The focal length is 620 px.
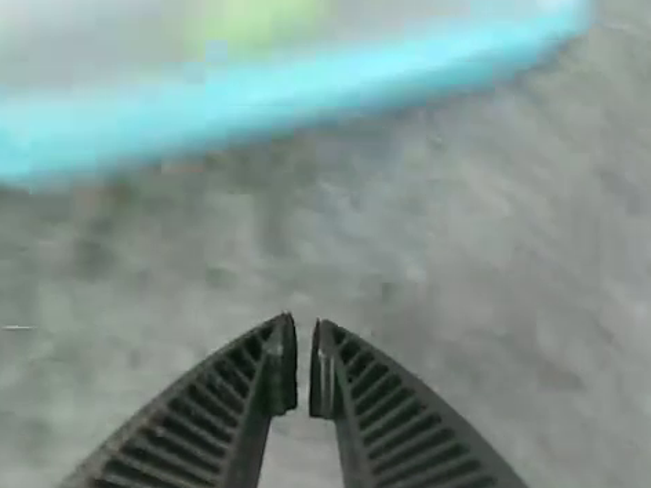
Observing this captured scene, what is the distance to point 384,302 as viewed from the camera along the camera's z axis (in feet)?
0.635

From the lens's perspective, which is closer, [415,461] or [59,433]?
[415,461]

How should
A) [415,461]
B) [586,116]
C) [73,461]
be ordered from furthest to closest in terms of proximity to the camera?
[586,116], [73,461], [415,461]

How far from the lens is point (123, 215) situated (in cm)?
18.6

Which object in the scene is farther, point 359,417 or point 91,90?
point 91,90

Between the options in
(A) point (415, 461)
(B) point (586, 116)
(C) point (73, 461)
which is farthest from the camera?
(B) point (586, 116)

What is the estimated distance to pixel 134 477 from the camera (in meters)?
0.089

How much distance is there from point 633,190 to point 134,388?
17.5 cm

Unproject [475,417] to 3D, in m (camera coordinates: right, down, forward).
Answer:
(0.047, 0.054, 0.192)

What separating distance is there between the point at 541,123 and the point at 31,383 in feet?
0.586

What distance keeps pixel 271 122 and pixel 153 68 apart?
3.9 centimetres

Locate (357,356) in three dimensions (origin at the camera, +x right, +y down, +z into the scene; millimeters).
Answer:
(6, 22, 121)

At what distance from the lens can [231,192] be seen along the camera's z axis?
19.2 centimetres

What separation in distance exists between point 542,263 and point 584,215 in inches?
0.91

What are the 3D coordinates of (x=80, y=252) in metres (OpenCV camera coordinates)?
(-0.071, 0.003, 0.183)

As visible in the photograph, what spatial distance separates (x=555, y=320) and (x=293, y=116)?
0.108 metres

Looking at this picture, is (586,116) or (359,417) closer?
(359,417)

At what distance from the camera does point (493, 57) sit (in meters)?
0.212

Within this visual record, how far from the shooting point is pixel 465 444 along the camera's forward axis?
0.093m

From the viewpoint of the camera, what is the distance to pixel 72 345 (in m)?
0.180

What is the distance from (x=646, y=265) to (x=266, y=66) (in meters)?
0.143

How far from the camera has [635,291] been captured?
0.206 m

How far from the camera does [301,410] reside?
186 mm
